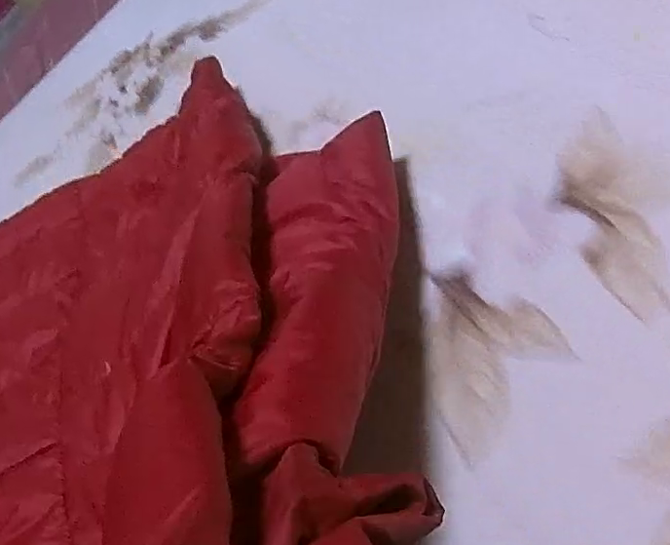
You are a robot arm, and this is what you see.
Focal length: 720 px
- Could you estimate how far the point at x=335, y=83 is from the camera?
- about 0.309 meters
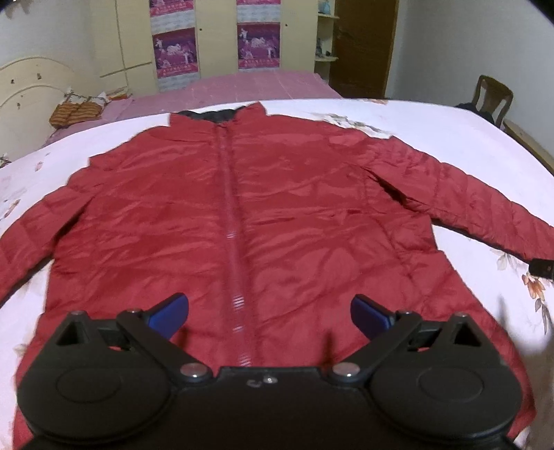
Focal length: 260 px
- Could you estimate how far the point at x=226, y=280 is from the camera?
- about 0.213 meters
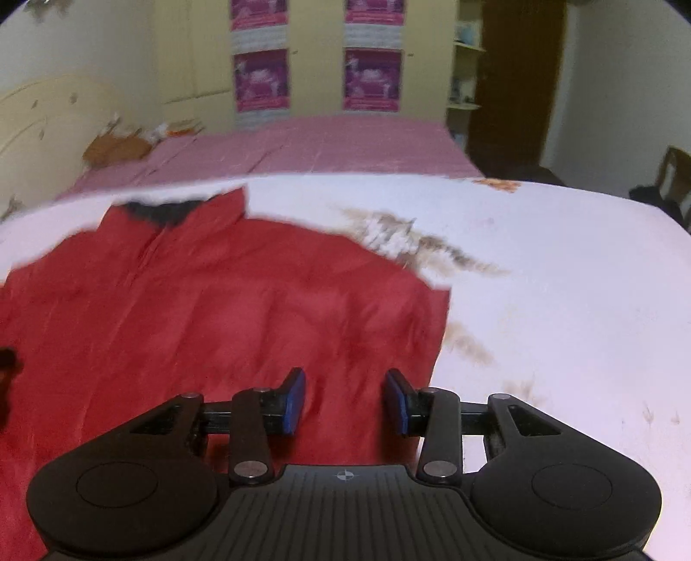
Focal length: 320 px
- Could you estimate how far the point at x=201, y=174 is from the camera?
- about 1.156 meters
